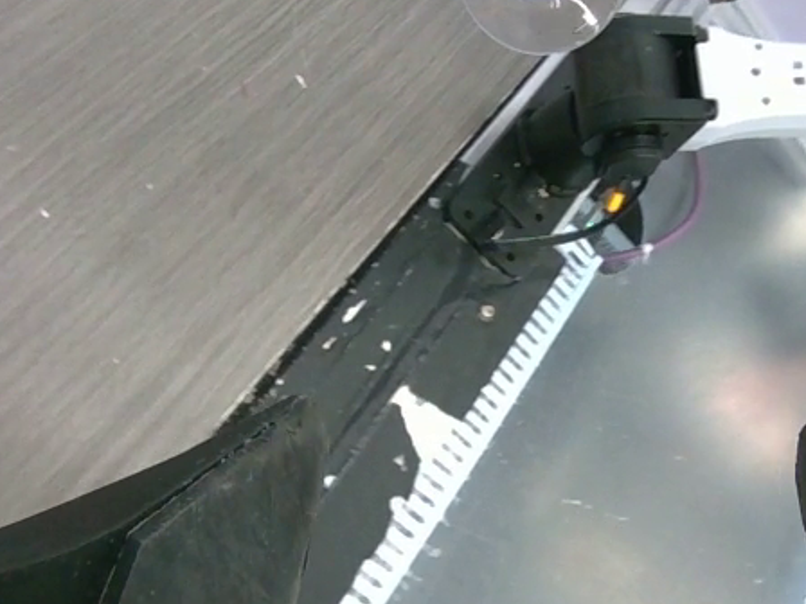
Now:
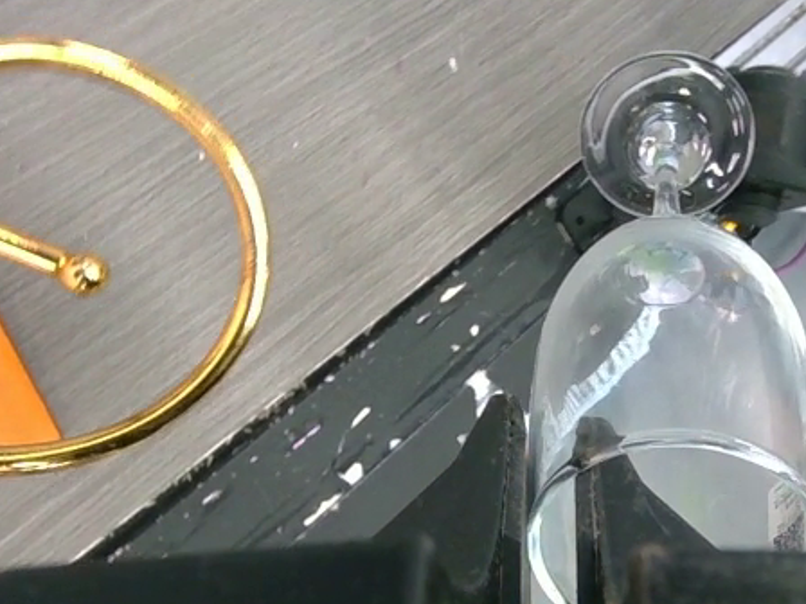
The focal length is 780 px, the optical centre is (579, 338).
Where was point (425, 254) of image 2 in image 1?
[316, 277]
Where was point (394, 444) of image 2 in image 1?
[329, 482]
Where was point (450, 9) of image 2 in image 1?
[285, 27]
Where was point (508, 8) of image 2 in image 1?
[345, 18]
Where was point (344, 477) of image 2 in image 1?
hidden
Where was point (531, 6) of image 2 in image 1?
[368, 13]
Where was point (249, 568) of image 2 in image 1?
on the gripper
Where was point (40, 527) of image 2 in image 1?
out of view
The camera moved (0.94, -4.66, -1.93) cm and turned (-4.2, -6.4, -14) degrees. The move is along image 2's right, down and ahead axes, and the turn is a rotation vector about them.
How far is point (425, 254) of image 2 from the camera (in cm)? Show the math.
Match in image 1: (316, 277)
Lens distortion: small
Without the rotation = (316, 277) rotated by (4.2, 6.4, 14) degrees = (436, 172)
Disparity in y = 172 - 254 = -82 px
Pixels from centre = 172 - 338 = -166 px
Depth = (focal length × move down - pixels from centre × move ahead) / disparity = (780 × (-4.66) - (-166) × (-1.93)) / (-82) = (-3634.8 - 320.38) / (-82) = -3955.18 / (-82) = 48.2 cm
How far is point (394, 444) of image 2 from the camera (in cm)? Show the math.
Match in image 1: (329, 482)
Lens distortion: small
Without the rotation = (329, 482) rotated by (4.2, 6.4, 14) degrees = (404, 369)
Disparity in y = 369 - 444 = -75 px
Pixels from centre = 369 - 338 = 31 px
Depth = (focal length × move down - pixels from centre × move ahead) / disparity = (780 × (-4.66) - 31 × (-1.93)) / (-75) = (-3634.8 - (-59.83)) / (-75) = -3574.97 / (-75) = 47.7 cm
